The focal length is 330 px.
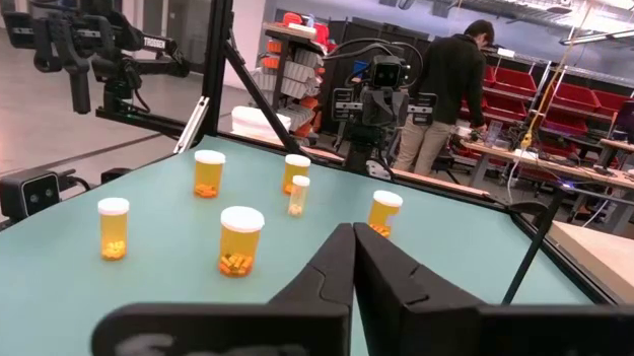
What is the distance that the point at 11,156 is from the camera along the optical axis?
2312 mm

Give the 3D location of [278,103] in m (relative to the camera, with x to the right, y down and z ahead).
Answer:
(-0.341, -0.656, 2.912)

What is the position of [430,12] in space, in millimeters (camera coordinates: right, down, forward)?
(1556, -2261, 4449)

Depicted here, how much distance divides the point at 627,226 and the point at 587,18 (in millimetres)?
2971

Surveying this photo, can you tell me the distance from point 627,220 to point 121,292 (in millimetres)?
3653

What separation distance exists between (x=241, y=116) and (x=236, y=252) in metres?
2.238

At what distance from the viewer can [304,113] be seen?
3286mm

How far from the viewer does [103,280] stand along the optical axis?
0.312 metres

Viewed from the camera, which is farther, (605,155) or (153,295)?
(605,155)

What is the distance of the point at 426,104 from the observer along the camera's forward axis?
0.587 metres

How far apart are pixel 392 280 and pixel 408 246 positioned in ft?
1.507

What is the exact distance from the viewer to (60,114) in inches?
132.29

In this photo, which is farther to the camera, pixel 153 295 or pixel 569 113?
pixel 569 113

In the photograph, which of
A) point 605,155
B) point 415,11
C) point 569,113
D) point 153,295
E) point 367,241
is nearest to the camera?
point 367,241

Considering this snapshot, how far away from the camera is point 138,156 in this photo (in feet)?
9.197

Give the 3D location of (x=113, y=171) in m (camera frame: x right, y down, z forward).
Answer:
(-0.324, -0.010, 0.519)

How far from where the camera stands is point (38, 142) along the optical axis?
2.622 metres

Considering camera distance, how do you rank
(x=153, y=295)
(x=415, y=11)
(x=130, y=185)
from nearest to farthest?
1. (x=153, y=295)
2. (x=130, y=185)
3. (x=415, y=11)

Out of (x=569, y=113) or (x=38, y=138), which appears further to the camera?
(x=569, y=113)

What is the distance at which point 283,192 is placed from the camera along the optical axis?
593 mm

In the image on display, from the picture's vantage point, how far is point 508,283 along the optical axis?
0.462m

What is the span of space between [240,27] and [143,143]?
7.647ft

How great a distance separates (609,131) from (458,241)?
14.260ft
